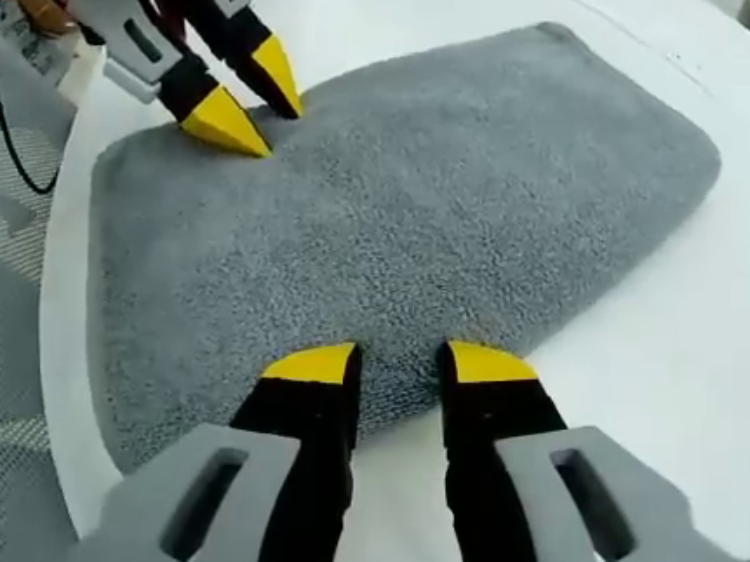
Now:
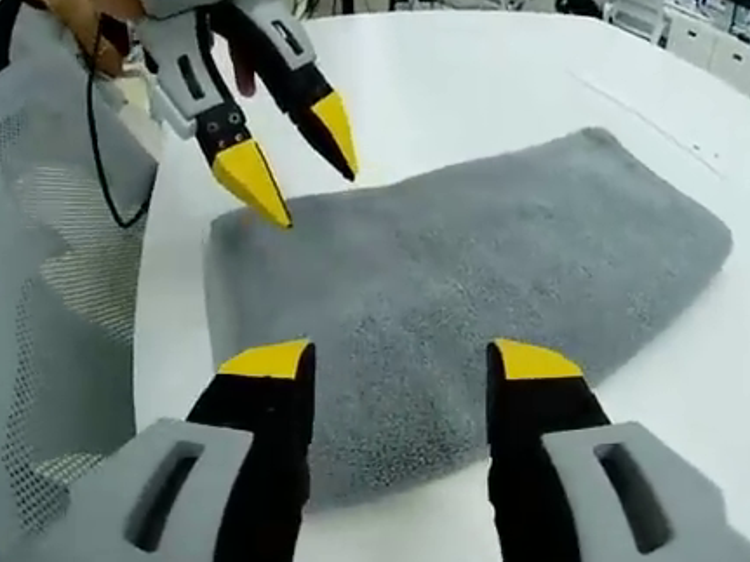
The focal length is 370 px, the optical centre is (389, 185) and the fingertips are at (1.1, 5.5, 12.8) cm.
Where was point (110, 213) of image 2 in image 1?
[23, 179]
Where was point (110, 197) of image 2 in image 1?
[21, 164]
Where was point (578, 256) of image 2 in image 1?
[519, 170]
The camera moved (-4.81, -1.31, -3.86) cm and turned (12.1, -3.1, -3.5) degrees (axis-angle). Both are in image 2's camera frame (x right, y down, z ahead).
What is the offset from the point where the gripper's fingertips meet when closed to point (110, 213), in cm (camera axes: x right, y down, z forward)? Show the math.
Same point in image 1: (23, 179)
Lens distortion: too large to triangulate
Estimated depth ≈ 23.2 cm
Right of the camera ≈ -22.2 cm
Down from the camera ≈ 2.2 cm
From the fingertips = (right, down, depth) - fingertips = (-22.2, 2.2, 23.2) - (1.1, 5.5, 12.8) = (-23.3, -3.3, 10.4) cm
Would closing now pinch that exact spot? no
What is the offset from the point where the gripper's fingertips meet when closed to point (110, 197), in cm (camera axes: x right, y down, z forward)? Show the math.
Same point in image 1: (21, 164)
Lens distortion: too large to triangulate
Estimated depth ≈ 23.7 cm
Right of the camera ≈ -22.6 cm
Down from the camera ≈ 1.0 cm
From the fingertips = (right, down, depth) - fingertips = (-22.6, 1.0, 23.7) - (1.1, 5.5, 12.8) = (-23.7, -4.5, 10.9) cm
Would closing now pinch that exact spot? no
